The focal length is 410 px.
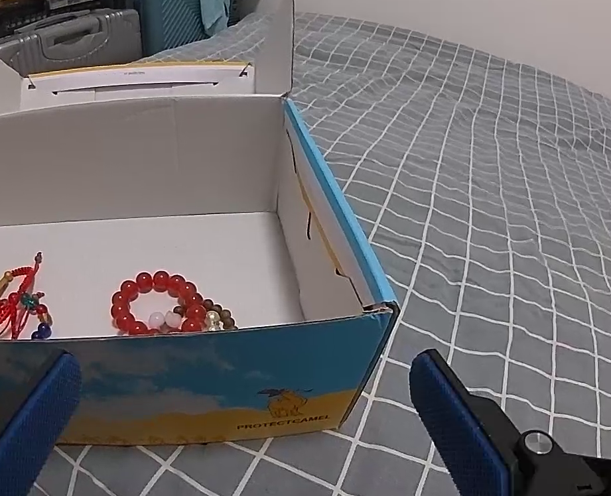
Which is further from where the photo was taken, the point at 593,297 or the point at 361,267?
the point at 593,297

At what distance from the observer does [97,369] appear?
0.148 m

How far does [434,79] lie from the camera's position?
0.912m

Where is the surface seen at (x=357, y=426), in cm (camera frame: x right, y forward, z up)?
(3.6, 24.2, -11.3)

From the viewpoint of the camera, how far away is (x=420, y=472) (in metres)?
0.216

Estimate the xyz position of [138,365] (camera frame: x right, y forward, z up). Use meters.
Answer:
(-0.067, 0.151, -0.049)

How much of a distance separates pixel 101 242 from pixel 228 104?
16.7cm

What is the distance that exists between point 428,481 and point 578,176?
0.691 meters

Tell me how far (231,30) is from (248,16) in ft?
0.681

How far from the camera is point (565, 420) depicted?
250 millimetres

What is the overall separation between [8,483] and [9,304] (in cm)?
26.2

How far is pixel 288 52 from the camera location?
13.09 inches

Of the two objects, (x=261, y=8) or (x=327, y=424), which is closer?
(x=327, y=424)

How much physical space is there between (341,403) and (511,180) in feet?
1.641

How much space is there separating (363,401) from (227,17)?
128.1 centimetres

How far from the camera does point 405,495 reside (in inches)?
7.99

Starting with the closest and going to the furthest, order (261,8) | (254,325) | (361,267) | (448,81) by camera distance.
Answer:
(361,267)
(254,325)
(448,81)
(261,8)

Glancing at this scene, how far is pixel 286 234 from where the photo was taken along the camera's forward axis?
361 millimetres

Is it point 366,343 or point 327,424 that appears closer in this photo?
point 366,343

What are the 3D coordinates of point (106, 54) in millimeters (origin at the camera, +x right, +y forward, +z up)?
(-469, 825, 473)

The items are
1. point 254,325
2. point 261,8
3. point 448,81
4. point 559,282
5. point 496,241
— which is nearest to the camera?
point 254,325

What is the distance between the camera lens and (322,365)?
0.588 feet

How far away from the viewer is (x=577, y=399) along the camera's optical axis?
0.867 ft
